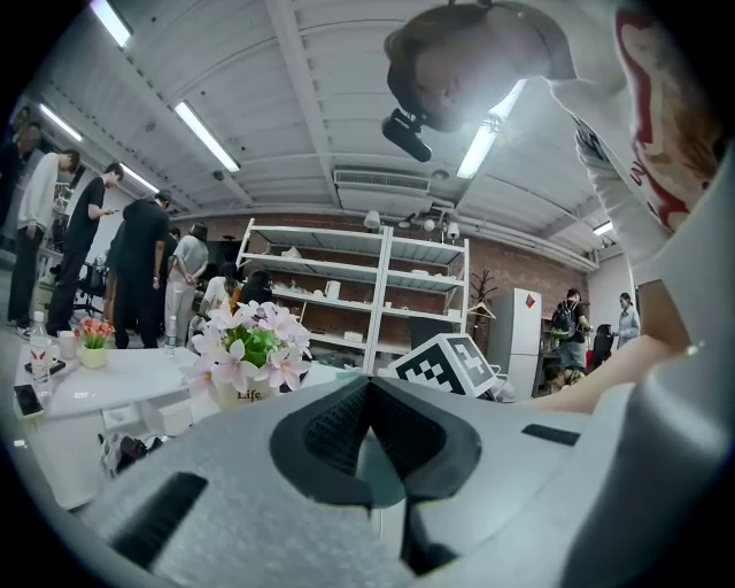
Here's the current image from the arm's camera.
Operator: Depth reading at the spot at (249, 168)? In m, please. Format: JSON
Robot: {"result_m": 2.32}
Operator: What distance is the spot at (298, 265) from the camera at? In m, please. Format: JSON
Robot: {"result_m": 2.38}
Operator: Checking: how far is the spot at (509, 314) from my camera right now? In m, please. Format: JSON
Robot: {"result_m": 1.99}
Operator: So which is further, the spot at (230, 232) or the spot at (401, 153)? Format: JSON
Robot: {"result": "spot at (230, 232)"}
